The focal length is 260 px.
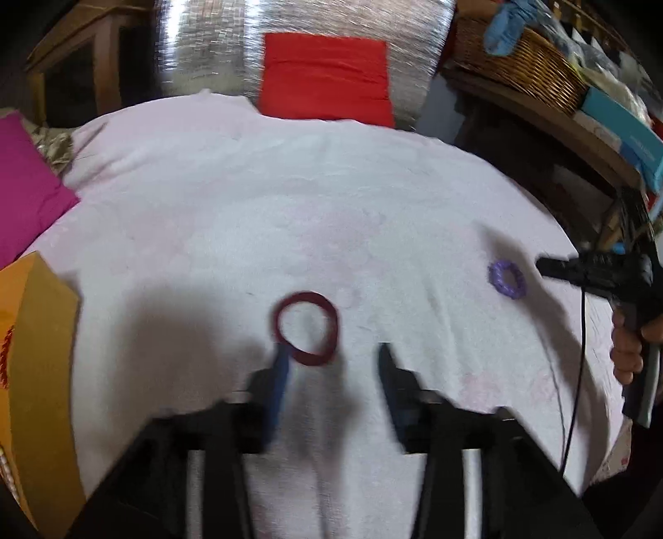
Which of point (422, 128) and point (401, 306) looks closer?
point (401, 306)

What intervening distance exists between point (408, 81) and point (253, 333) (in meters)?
0.980

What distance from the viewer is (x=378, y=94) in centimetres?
58.6

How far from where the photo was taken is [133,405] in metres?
0.108

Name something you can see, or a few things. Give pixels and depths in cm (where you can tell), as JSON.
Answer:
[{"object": "bed", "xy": [290, 207], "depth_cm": 23.6}, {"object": "maroon ring", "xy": [306, 328]}]

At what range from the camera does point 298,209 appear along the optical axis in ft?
0.778

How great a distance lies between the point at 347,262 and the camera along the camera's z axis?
20.4 cm

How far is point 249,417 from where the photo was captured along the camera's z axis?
7.0 centimetres

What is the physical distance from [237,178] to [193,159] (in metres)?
0.125

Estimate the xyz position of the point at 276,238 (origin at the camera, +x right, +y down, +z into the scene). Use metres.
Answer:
(-0.046, -0.039, 0.210)

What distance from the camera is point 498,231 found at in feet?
0.936

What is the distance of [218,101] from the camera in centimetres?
37.6

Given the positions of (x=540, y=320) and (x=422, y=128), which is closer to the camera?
(x=540, y=320)

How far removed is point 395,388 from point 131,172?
0.466 m

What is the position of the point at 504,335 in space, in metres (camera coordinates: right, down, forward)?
(0.148, 0.043, 0.178)

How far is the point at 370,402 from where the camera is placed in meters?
0.137

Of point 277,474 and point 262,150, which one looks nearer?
point 277,474
